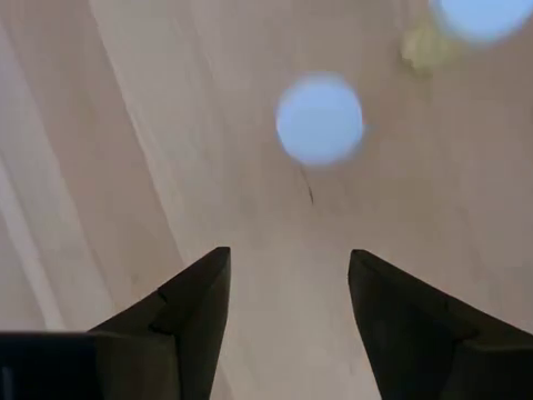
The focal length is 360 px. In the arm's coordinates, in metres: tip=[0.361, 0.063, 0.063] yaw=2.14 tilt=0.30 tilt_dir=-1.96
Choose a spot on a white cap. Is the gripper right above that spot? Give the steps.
White cap: at (481, 21)
Where the gripper would land: (304, 227)
Offset right in the image ≈ 0.053 m
Offset up in the image ≈ 0.072 m
Image right, in the arm's axes = (cos(yaw), sin(yaw)) = (cos(2.14), sin(2.14)) = (-0.539, 0.842)
Image up, in the arm's axes = (-sin(yaw), cos(yaw)) = (-0.842, -0.539)
Move = offset right × image right + offset up × image up = 0.053 × (-0.539, 0.842) + 0.072 × (-0.842, -0.539) = (-0.089, 0.006) m
Goal = tip + move = (0.361, 0.063) + (-0.089, 0.006) = (0.272, 0.069) m
Distance to move = √((-0.089)² + 0.006²) = 0.089 m
Lined up (within 0.02 m)? 0.089 ≥ 0.02, so no
